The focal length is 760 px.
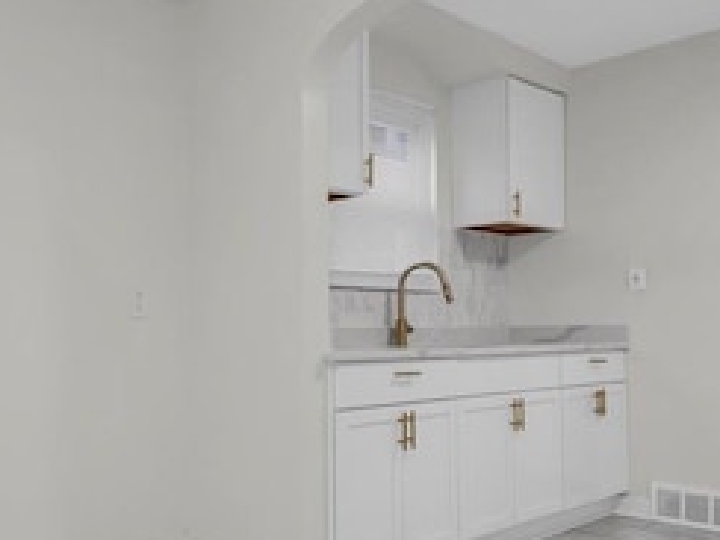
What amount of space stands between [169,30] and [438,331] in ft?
7.31

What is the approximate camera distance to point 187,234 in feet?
10.4

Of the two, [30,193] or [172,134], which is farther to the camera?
[172,134]

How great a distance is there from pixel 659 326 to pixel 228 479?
8.88 ft

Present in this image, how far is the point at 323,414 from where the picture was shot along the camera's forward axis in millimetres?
2790

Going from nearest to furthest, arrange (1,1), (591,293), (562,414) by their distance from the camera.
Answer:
(1,1), (562,414), (591,293)

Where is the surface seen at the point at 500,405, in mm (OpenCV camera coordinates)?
(556, 613, 3647)

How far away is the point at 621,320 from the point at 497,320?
642mm

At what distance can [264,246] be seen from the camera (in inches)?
114

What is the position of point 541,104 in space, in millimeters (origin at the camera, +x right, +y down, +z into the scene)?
(909, -898, 4858)

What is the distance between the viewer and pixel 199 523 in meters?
2.99

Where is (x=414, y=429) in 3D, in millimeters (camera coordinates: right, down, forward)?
(177, 634, 3137)

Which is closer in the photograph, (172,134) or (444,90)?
(172,134)

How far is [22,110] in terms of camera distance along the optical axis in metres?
2.57

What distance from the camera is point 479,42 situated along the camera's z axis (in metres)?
4.31

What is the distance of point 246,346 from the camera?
2.93 metres

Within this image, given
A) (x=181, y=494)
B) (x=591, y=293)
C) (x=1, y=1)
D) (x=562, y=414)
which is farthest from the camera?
(x=591, y=293)

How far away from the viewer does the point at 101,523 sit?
8.90ft

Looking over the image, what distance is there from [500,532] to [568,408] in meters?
0.79

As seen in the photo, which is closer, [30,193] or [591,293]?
[30,193]

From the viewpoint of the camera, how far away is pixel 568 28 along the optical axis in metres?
4.37

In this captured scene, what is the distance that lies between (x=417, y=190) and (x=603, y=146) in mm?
1151

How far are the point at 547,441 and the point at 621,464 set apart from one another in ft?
2.72
